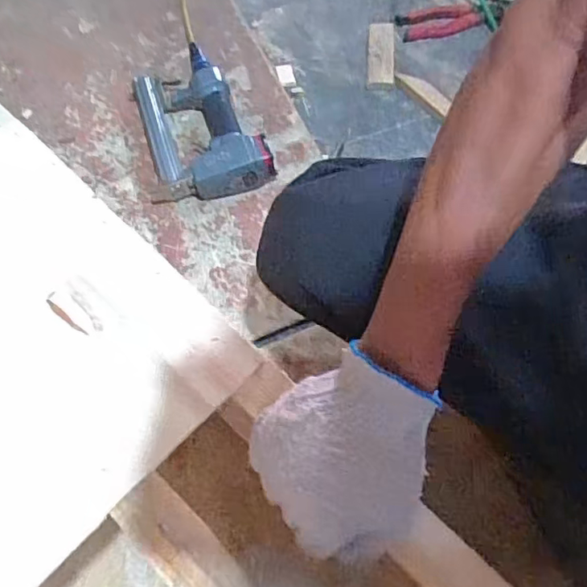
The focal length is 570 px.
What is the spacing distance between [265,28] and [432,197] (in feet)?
2.36

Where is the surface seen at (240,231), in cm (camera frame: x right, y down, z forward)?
(-7.1, -8.3, 75.8)

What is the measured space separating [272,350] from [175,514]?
0.33 m

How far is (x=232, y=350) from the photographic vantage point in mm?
407

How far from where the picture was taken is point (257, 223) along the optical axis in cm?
76.2

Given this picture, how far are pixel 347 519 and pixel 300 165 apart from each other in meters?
0.56

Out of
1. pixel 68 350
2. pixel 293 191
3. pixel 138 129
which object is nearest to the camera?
pixel 68 350

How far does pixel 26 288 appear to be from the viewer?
43.0cm

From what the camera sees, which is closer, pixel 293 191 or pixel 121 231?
pixel 121 231

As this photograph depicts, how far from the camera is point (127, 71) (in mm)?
897

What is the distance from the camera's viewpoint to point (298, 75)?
893 millimetres

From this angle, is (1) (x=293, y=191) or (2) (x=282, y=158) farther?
(2) (x=282, y=158)

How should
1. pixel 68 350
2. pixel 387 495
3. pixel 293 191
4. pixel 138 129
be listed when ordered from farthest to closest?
pixel 138 129, pixel 293 191, pixel 68 350, pixel 387 495

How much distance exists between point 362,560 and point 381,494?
0.04 meters

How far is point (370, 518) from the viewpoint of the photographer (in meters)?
0.34

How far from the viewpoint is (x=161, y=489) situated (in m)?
0.38

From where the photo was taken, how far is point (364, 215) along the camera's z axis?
1.582 feet

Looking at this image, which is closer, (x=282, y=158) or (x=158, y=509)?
(x=158, y=509)

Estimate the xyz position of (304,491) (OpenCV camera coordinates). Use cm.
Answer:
(0.6, 11.4, 33.5)

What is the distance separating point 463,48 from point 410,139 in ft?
0.67

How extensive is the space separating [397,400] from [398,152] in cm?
55.4

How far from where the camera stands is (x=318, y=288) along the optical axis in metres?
0.48

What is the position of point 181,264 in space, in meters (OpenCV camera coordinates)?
(-0.146, -0.038, 0.742)
